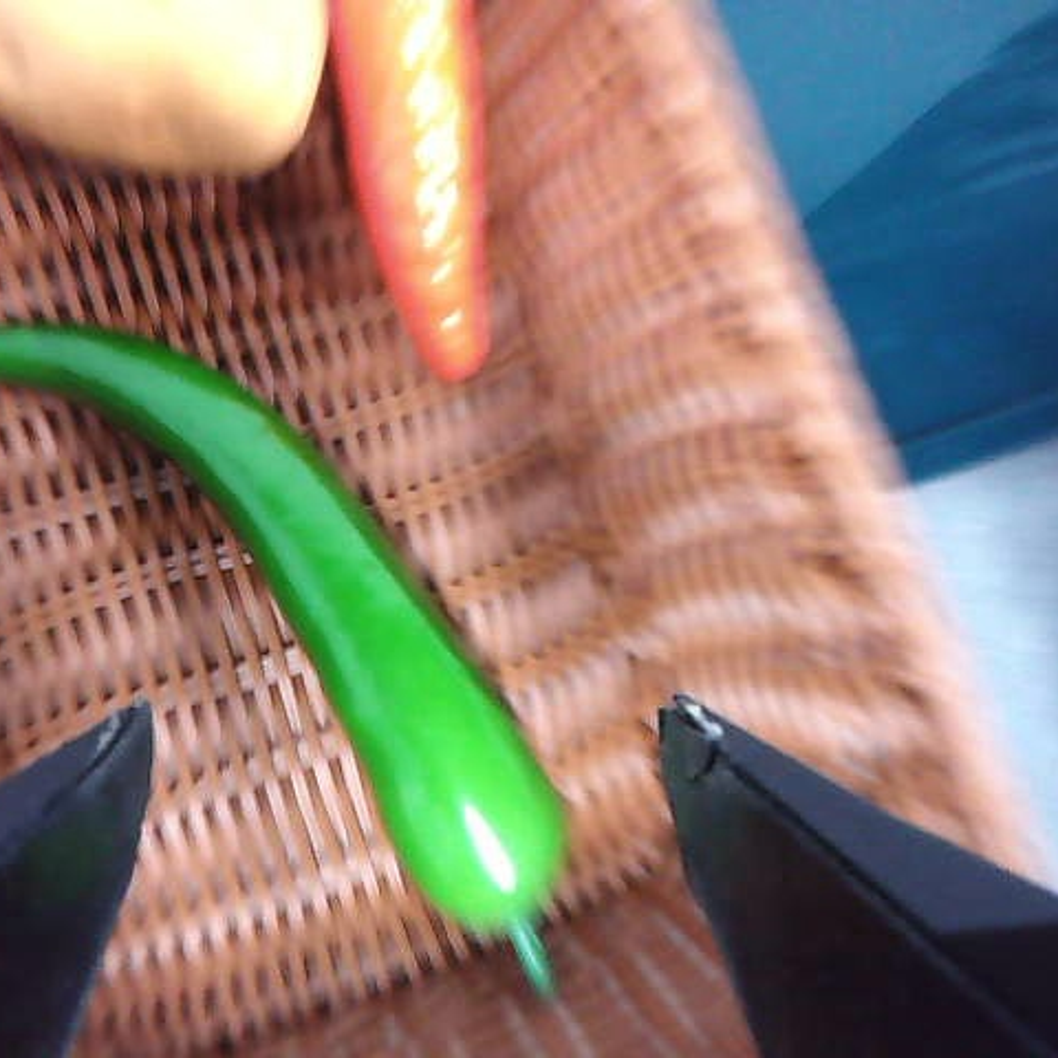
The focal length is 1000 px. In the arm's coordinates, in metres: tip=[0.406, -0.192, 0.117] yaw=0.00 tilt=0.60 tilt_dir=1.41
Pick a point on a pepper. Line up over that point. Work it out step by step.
Pepper: pixel (329, 587)
Going straight down, the gripper lands at: (378, 743)
Error right in the image ~ -0.010 m
Error up in the image ~ 0.029 m
Image right, in the arm's axes = (cos(yaw), sin(yaw)) = (cos(0.00), sin(0.00)) = (1.000, 0.000)
Image up, in the arm's axes = (-sin(yaw), cos(yaw)) = (0.000, 1.000)
Move = error right * image right + error up * image up = -0.010 * (1.000, 0.000) + 0.029 * (0.000, 1.000) = (-0.010, 0.029) m
Target = tip + move = (0.406, -0.192) + (-0.010, 0.029) = (0.396, -0.163) m
Distance to move = sqrt((-0.010)**2 + 0.029**2) = 0.031 m
Lined up already (within 0.02 m)? 0.031 >= 0.02, so no
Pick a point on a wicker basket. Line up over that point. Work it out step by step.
Wicker basket: pixel (660, 486)
Going straight down, the gripper lands at: (378, 743)
Error right in the image ~ 0.064 m
Error up in the image ~ 0.057 m
Image right, in the arm's axes = (cos(yaw), sin(yaw)) = (cos(0.00), sin(0.00)) = (1.000, 0.000)
Image up, in the arm's axes = (-sin(yaw), cos(yaw)) = (0.000, 1.000)
Move = error right * image right + error up * image up = 0.064 * (1.000, 0.000) + 0.057 * (0.000, 1.000) = (0.064, 0.057) m
Target = tip + move = (0.406, -0.192) + (0.064, 0.057) = (0.470, -0.135) m
Distance to move = sqrt(0.064**2 + 0.057**2) = 0.086 m
Lined up already (within 0.02 m)? 0.086 >= 0.02, so no
